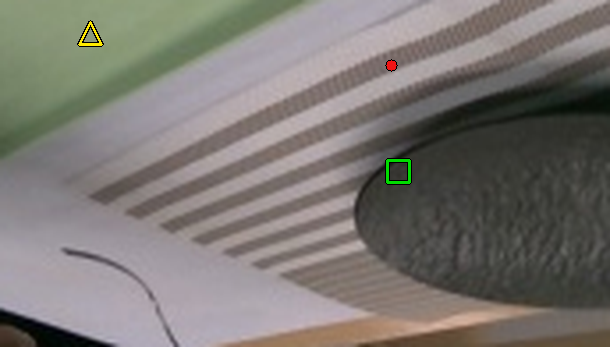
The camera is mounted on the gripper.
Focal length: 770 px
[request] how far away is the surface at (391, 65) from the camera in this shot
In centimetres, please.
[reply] 29.3
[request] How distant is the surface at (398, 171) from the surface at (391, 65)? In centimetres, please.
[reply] 5.3
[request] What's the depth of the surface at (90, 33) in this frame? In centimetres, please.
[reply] 29.9
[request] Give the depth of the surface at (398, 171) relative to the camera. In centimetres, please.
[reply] 32.7
